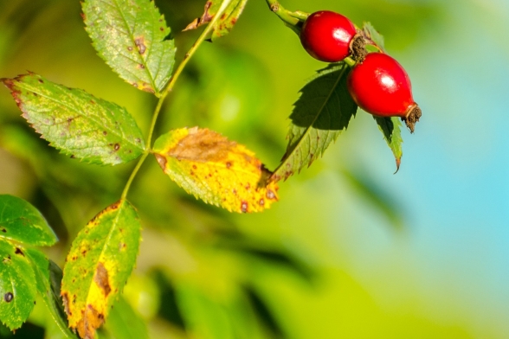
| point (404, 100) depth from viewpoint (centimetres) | 18 |
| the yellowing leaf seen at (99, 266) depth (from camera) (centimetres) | 19 |
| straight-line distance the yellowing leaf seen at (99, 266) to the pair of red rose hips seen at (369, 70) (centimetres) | 8 |
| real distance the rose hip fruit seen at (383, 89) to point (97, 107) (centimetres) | 7 |
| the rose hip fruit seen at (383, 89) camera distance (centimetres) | 18 |
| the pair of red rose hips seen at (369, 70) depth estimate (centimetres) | 18 |
